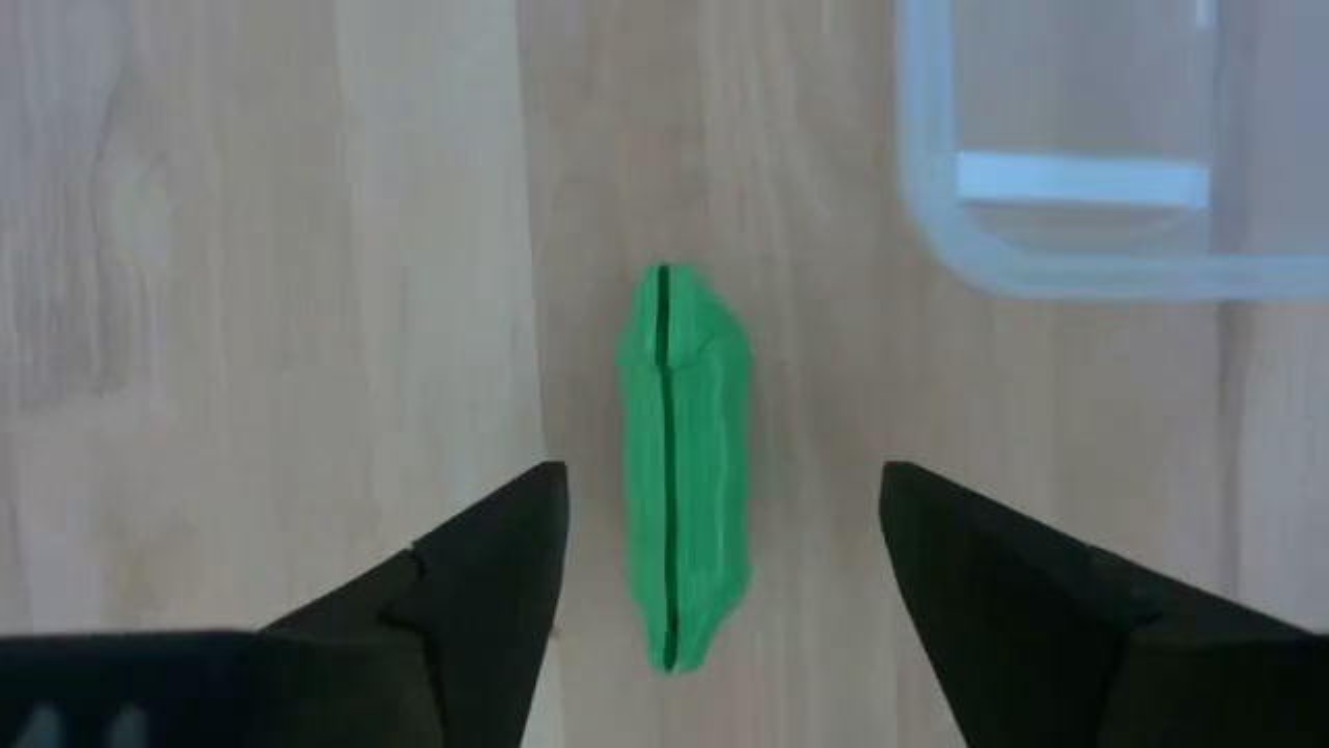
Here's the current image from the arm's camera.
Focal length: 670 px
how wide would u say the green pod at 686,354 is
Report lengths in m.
Edge to edge, the green pod at 686,354 spans 0.03 m.
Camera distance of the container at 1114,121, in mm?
The distance between the lens and the container at 1114,121 is 177 mm.
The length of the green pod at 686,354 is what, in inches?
The length of the green pod at 686,354 is about 4 in.
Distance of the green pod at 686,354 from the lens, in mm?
Along the camera's viewing axis, the green pod at 686,354 is 150 mm out.
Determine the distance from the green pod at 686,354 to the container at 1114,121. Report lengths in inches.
Straight-line distance, the green pod at 686,354 to the container at 1114,121: 5 in.
